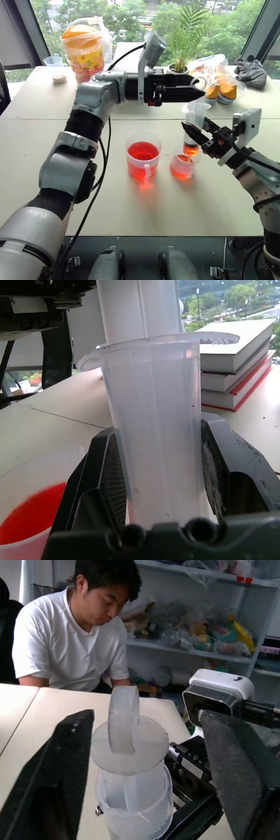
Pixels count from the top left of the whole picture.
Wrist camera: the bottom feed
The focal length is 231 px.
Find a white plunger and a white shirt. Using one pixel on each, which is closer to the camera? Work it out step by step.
White plunger: at (123, 721), depth ≈ 9.3 cm
White shirt: at (74, 635), depth ≈ 85.1 cm
Depths: 9.3 < 85.1
Closer to the camera: white plunger
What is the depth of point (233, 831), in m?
0.073
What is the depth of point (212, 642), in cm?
153.0
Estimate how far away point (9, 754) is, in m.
0.396
